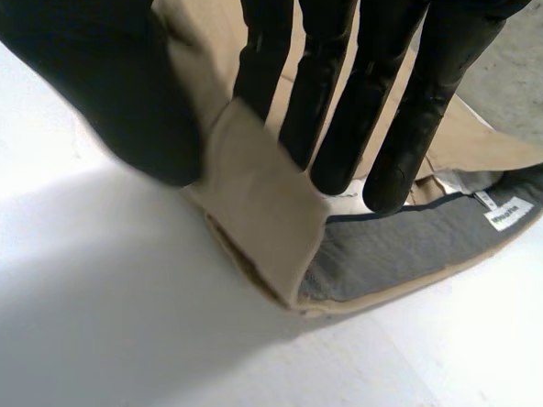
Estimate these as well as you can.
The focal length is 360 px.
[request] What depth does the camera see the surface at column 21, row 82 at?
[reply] about 14.7cm
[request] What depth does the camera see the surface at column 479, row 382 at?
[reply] about 16.1cm
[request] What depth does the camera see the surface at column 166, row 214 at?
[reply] about 13.6cm
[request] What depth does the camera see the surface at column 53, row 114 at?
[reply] about 14.3cm
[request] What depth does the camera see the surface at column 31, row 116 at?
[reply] about 13.8cm
